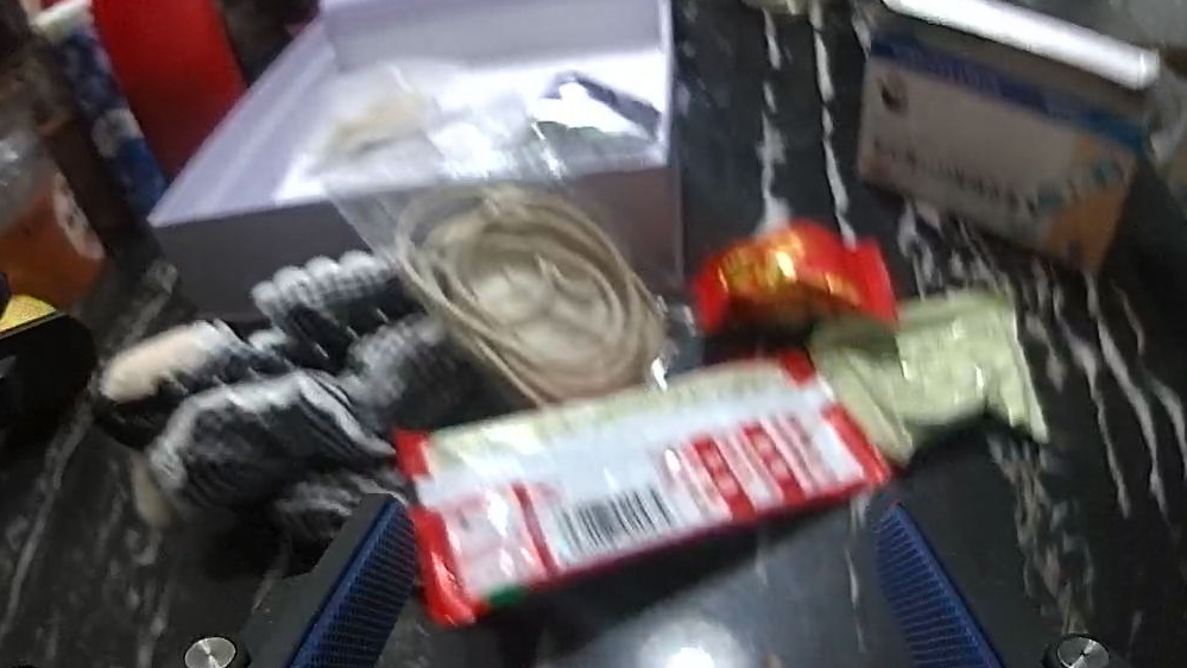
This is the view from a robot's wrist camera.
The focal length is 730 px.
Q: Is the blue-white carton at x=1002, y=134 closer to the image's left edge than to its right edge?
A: No
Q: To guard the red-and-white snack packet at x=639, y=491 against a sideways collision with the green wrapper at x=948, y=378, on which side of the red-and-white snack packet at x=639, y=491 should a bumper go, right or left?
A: Right
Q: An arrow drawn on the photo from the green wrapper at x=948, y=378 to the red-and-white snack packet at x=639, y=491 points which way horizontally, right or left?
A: Left
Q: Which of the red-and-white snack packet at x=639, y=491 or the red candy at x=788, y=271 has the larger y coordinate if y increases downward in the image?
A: The red-and-white snack packet
